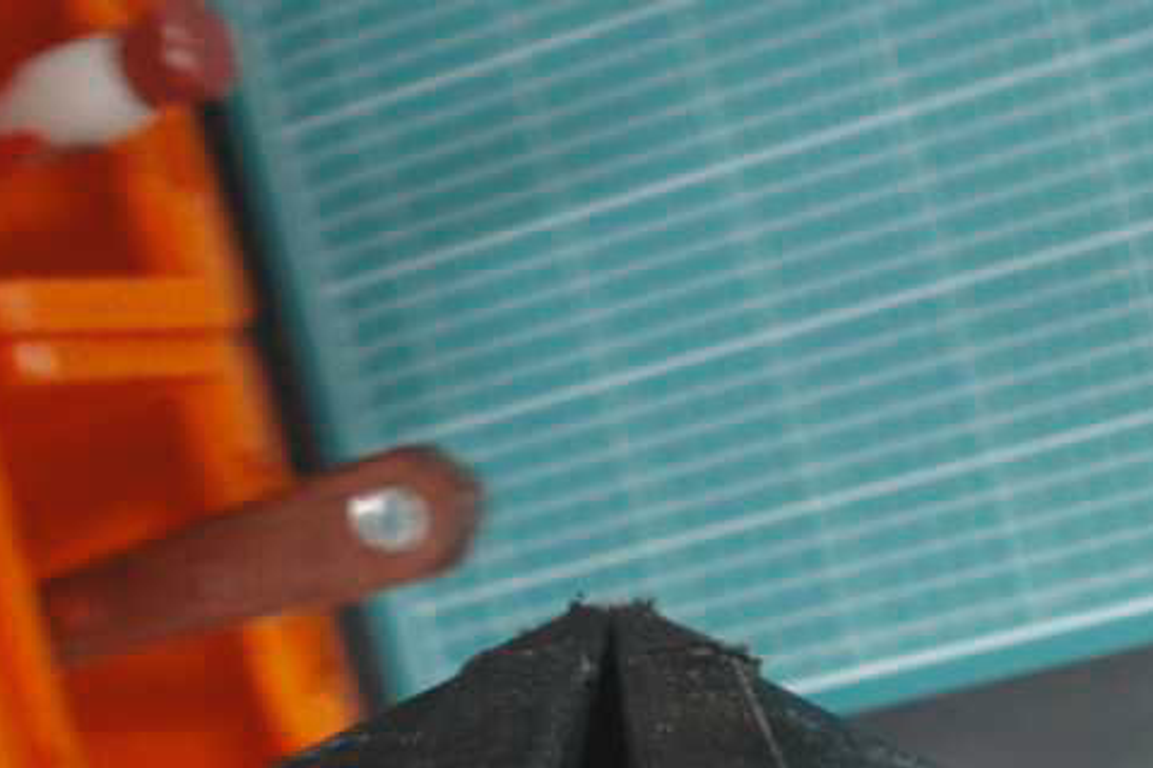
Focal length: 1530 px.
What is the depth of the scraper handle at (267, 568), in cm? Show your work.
True size ≈ 2.1 cm
Edges: (246, 508), (283, 612)
Apparent size = sqrt((283 - 246)^2 + (612 - 508)^2) = 110 px
Depth = focal length * true size / apparent size = 1530 * 2.1 / 110 = 29.2 cm
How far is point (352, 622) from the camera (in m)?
0.462
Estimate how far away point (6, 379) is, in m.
0.270
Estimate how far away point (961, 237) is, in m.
0.423
